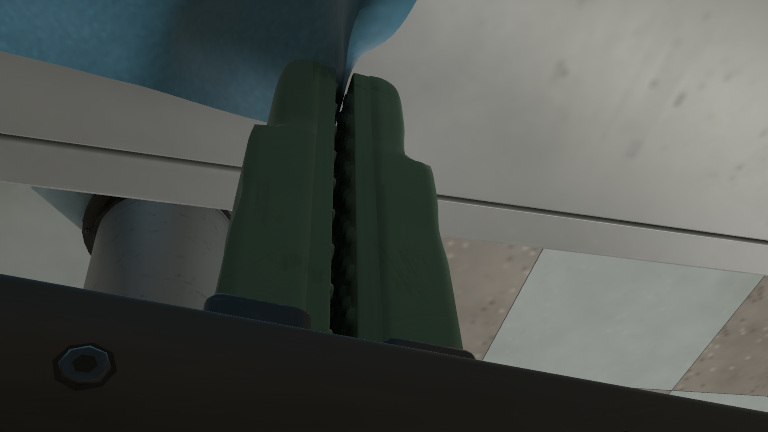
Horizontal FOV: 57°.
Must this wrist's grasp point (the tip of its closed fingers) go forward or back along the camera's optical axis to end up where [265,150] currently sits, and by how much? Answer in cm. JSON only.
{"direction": "back", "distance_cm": 3.9}

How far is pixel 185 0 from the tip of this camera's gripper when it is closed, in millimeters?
62

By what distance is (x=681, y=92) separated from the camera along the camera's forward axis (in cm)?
23.5

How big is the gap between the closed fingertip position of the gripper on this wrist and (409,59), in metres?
0.068

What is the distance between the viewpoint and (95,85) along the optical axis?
20.2cm

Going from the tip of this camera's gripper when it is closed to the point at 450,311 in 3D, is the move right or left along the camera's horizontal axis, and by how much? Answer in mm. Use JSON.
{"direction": "right", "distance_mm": 20}

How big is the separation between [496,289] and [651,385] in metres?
0.652

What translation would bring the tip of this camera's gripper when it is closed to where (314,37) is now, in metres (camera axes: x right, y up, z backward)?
(-0.004, 0.016, -0.002)

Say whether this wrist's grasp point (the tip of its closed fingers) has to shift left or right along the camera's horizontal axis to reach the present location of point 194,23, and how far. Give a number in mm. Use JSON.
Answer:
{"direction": "left", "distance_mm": 37}

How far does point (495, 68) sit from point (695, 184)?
0.098 metres

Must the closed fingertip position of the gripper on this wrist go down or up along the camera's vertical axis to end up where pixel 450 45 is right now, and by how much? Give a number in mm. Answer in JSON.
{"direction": "up", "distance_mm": 28}

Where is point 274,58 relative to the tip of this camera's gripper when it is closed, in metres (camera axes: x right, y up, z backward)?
(-0.014, 0.013, -0.011)

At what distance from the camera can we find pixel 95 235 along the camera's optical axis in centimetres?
84.3

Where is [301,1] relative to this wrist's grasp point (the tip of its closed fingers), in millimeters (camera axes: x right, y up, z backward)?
(-8, 26, -9)

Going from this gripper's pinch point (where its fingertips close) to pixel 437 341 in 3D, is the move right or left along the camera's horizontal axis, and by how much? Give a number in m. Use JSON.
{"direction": "right", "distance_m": 0.018}

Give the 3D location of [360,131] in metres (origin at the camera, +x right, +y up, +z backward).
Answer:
(-0.004, 0.015, -0.127)

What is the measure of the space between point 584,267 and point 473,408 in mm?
1584

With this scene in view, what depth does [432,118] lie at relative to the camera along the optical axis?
0.226 m

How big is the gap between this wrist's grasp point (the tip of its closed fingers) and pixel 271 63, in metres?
0.023

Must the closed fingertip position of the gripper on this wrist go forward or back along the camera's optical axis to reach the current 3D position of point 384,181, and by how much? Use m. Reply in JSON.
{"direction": "back", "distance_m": 0.036}
